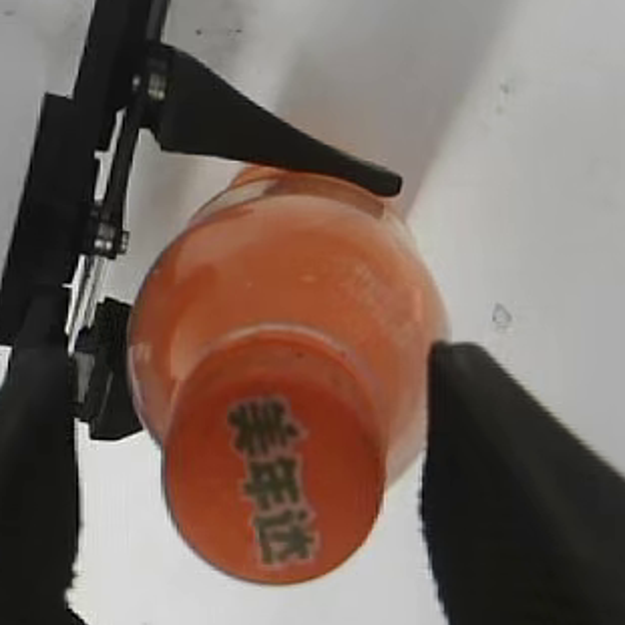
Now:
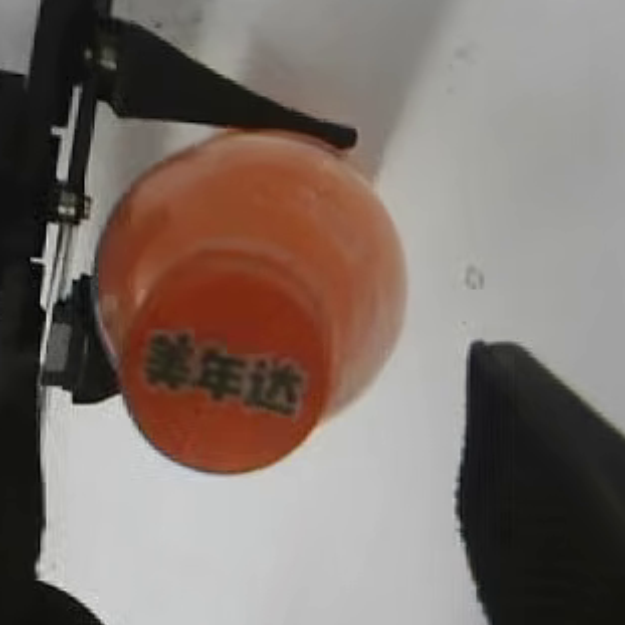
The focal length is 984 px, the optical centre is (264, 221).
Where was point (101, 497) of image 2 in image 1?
[108, 509]
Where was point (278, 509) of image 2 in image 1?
hidden
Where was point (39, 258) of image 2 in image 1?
[68, 283]
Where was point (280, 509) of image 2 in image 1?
hidden
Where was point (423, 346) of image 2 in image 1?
hidden
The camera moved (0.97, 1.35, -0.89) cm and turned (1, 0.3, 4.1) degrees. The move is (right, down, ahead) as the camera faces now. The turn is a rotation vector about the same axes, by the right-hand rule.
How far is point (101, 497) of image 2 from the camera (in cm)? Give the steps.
In image 1: (108, 509)
Lens distortion: small
Corrected for the turn = (108, 509) rotated by (-1, -0.3, -4.1) degrees = (124, 539)
Disparity in y = 539 - 497 = 42 px
Pixels from centre = 539 - 221 = 318 px
Depth = (focal length × move down - pixels from centre × move ahead) / disparity = (984 × 1.35 - 318 × (-0.89)) / 42 = (1328.4 - (-283.02)) / 42 = 1611.42 / 42 = 38.4 cm
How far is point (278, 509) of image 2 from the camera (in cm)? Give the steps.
In image 1: hidden, so can't triangulate
Depth by eye ≈ 37.8 cm
